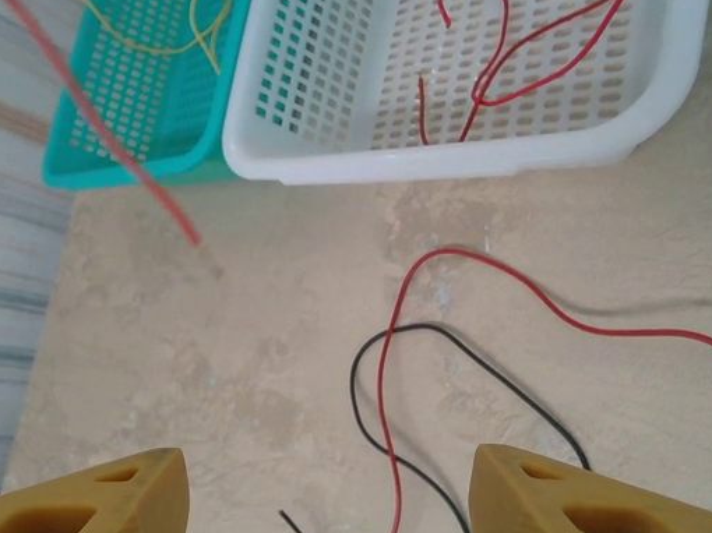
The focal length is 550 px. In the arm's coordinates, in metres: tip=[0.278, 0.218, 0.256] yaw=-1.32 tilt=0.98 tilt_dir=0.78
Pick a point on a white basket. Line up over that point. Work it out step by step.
White basket: at (345, 31)
Where the gripper would land: (618, 465)
Gap right in the picture: about -0.131 m
Gap up in the picture: about 0.310 m
Picture right, in the arm's axes = (cos(yaw), sin(yaw)) = (cos(-1.32), sin(-1.32)) = (0.248, -0.969)
Picture up, in the arm's axes = (-sin(yaw), cos(yaw)) = (0.969, 0.248)
Move = gap right * picture right + gap up * picture up = -0.131 * (0.248, -0.969) + 0.310 * (0.969, 0.248) = (0.268, 0.204) m
New position = tip + move = (0.278, 0.218) + (0.268, 0.204) = (0.546, 0.422) m
Length of the move = sqrt(0.268^2 + 0.204^2) = 0.337 m
Lined up to begin with (within 0.02 m)? 0.337 >= 0.02, so no
